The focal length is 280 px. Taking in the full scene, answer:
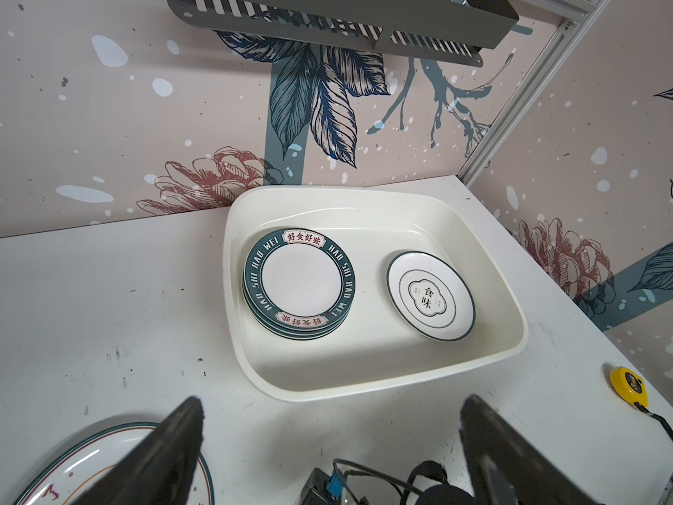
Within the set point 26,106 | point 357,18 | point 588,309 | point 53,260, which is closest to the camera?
point 357,18

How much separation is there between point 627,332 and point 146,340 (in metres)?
0.955

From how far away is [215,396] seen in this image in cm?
36.0

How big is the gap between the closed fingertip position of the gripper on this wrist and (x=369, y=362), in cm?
36.8

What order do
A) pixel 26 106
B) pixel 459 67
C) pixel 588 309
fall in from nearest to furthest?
pixel 26 106 < pixel 459 67 < pixel 588 309

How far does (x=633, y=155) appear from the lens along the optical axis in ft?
1.908

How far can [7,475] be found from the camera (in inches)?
10.69

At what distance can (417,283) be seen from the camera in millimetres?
561

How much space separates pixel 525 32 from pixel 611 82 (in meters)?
0.196

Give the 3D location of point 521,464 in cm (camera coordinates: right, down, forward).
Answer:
(4.3, 4.7, 6.9)

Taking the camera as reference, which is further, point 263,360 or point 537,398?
point 537,398

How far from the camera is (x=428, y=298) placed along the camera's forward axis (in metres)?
0.549

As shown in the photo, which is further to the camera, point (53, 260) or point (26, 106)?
point (53, 260)

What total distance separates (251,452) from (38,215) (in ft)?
1.443

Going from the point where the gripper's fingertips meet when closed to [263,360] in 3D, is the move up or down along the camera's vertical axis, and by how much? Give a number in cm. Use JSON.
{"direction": "down", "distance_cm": 9.1}

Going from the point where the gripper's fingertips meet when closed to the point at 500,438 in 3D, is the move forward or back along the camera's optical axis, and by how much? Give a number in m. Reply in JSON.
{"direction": "back", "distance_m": 0.019}

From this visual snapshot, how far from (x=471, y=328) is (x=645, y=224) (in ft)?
1.426

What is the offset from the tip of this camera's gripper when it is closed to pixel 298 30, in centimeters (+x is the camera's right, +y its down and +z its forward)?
(-3.3, -24.3, 16.6)

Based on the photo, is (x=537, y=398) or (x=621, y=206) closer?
(x=537, y=398)

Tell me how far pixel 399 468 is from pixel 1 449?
0.431 m

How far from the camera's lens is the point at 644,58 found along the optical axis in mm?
541

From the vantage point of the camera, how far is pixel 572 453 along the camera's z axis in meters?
0.457

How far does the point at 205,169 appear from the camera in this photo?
1.604 ft

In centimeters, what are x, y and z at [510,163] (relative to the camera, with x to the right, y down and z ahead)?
(48.1, -23.1, 79.6)

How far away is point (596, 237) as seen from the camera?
0.664 metres

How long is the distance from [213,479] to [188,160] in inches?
16.48

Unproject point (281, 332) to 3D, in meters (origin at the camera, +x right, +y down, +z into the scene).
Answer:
(-0.078, 0.104, 0.401)
